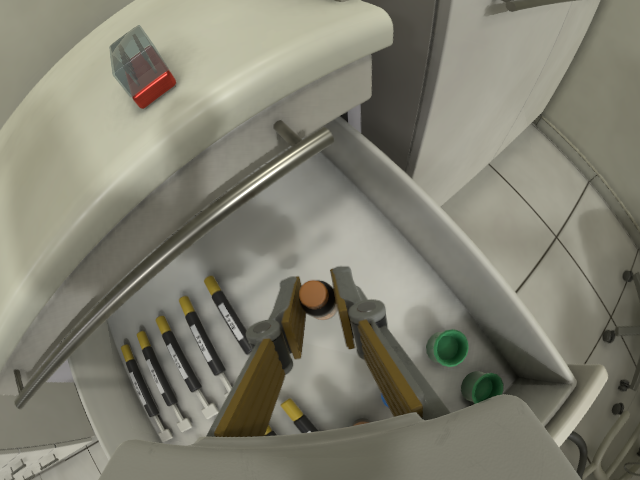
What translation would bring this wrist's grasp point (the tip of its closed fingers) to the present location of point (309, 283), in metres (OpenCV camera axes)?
(-0.005, -0.013, -0.019)

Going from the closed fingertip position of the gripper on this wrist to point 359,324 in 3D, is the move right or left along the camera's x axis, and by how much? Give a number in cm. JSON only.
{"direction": "right", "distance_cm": 1.7}

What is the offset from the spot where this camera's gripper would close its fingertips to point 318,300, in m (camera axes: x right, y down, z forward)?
(0.000, -0.005, -0.023)

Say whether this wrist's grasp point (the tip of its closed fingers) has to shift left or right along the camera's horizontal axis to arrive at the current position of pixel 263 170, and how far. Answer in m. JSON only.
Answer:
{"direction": "left", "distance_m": 0.031}

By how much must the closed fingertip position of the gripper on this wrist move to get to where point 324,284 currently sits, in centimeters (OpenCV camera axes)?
(0.3, -1.1, -0.7)

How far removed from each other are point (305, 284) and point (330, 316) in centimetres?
4.2

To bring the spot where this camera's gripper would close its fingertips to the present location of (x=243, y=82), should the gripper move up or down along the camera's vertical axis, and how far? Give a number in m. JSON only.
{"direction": "up", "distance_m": 0.117}

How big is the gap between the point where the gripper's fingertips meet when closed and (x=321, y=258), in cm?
10.6

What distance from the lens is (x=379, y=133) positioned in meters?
0.436

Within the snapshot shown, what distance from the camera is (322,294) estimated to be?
5.75 inches

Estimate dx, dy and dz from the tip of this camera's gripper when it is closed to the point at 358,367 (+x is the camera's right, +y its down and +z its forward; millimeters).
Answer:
(36, 78, 64)

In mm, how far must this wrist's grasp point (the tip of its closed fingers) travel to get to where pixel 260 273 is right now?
122

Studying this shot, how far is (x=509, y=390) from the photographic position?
196mm

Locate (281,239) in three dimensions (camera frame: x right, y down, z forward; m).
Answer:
(-0.040, -0.001, 0.285)

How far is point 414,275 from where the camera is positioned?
0.255m

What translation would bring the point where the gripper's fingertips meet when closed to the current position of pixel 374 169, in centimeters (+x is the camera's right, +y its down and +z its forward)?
(4.7, -9.7, 6.1)

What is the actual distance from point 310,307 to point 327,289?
16 millimetres

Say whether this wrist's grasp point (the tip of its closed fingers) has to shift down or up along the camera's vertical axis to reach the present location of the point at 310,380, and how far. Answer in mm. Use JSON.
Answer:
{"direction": "down", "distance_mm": 92}

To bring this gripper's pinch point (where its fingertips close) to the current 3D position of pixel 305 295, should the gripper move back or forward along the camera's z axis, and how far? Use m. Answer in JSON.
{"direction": "back", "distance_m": 0.021}
